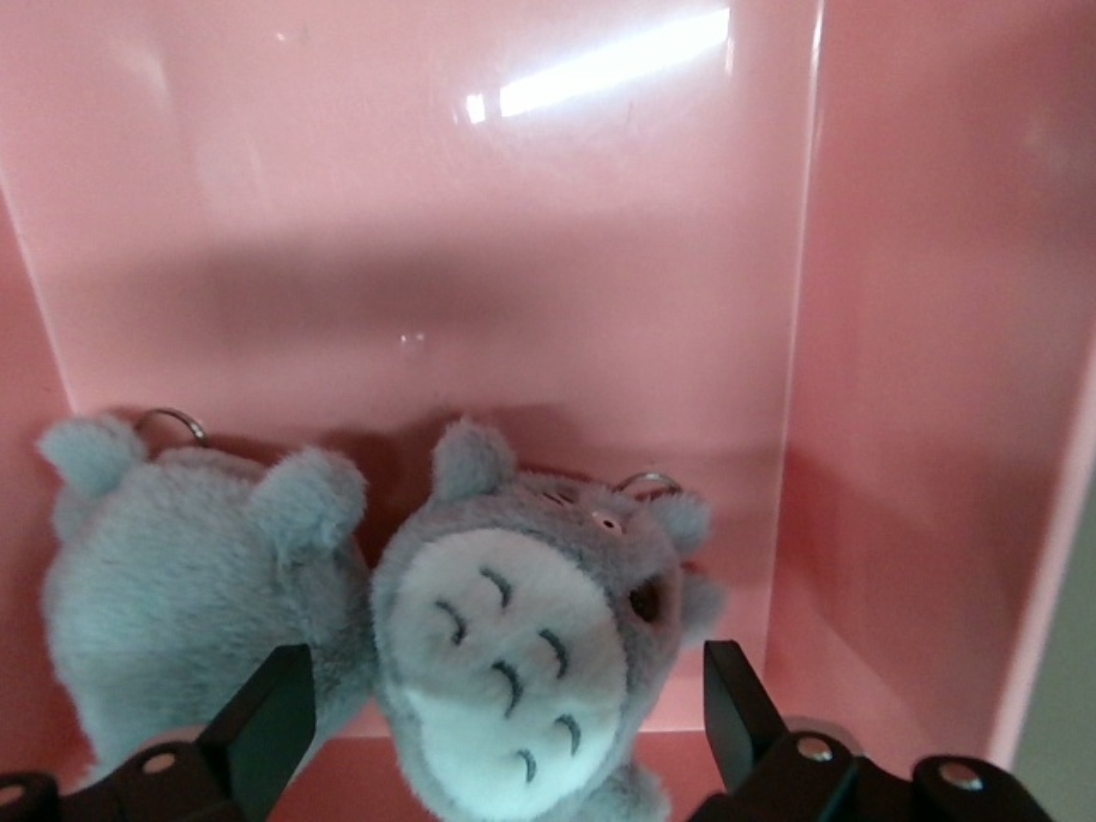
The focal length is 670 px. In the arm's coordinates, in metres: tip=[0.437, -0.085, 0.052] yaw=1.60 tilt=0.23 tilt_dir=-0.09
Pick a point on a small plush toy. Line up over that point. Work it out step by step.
Small plush toy: at (538, 603)
Where the gripper would land: (508, 654)
Gap right in the image ~ 0.008 m
Gap up in the image ~ 0.019 m
Image right, in the arm's axes = (cos(yaw), sin(yaw)) = (cos(1.60), sin(1.60)) = (-0.029, 1.000)
Image up, in the arm's axes = (-sin(yaw), cos(yaw)) = (-1.000, -0.029)
Move = gap right * image right + gap up * image up = 0.008 * (-0.029, 1.000) + 0.019 * (-1.000, -0.029) = (-0.019, 0.007) m
New position = tip + move = (0.437, -0.085) + (-0.019, 0.007) = (0.418, -0.078) m
Distance to move = sqrt((-0.019)**2 + 0.007**2) = 0.02025 m
Lined up to begin with (within 0.02 m)? 0.02025 >= 0.02, so no
